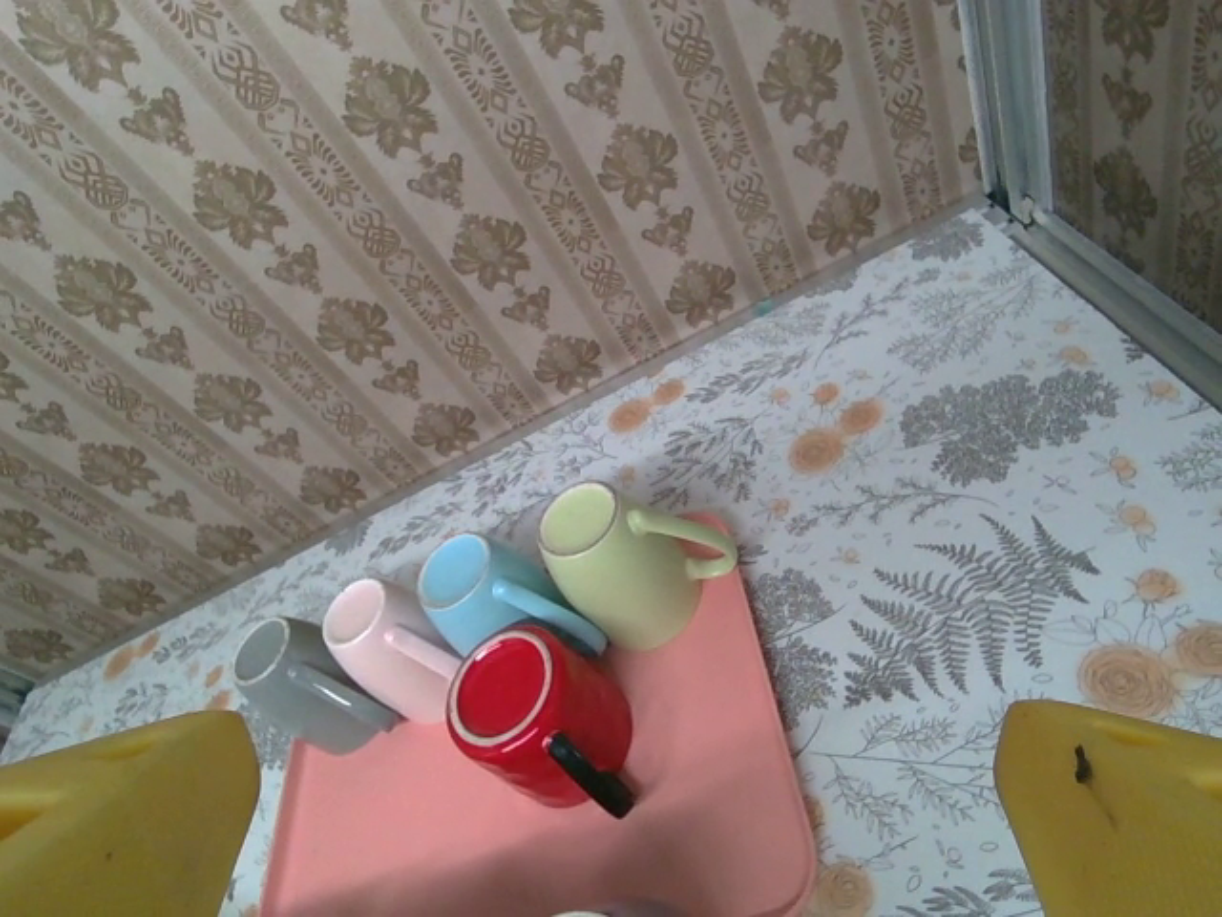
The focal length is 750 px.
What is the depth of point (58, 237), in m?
0.559
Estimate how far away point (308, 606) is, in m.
0.703
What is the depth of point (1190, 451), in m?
0.423
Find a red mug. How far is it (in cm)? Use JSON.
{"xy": [539, 717], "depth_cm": 40.5}
